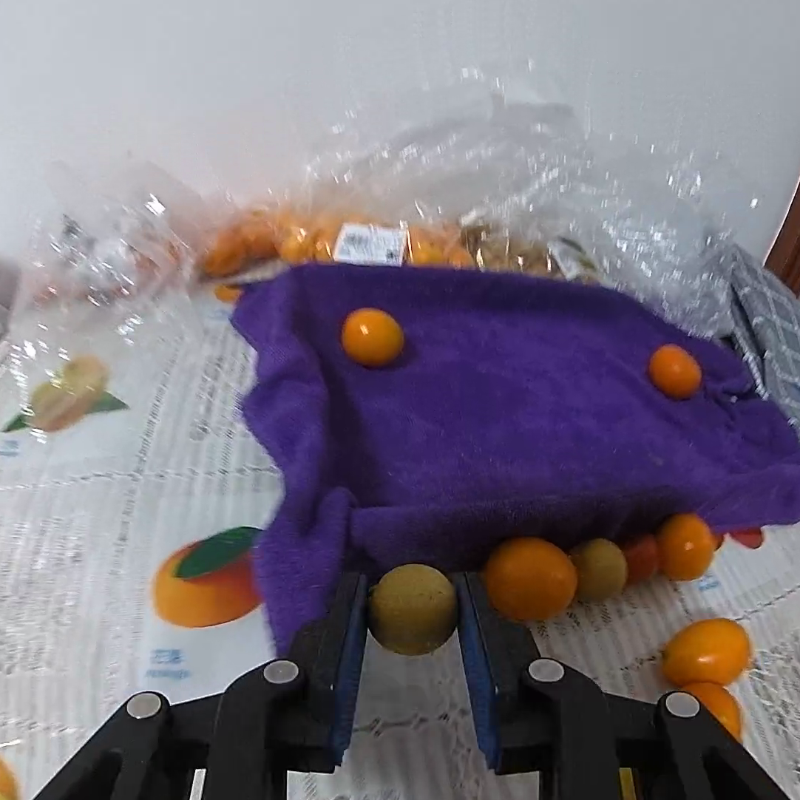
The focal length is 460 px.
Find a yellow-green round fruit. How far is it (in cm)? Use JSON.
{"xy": [412, 609], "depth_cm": 10.4}
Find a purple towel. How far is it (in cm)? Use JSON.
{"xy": [514, 415], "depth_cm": 24.9}
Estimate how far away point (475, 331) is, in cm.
30.5
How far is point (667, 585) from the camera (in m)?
0.190
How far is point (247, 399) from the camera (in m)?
0.183
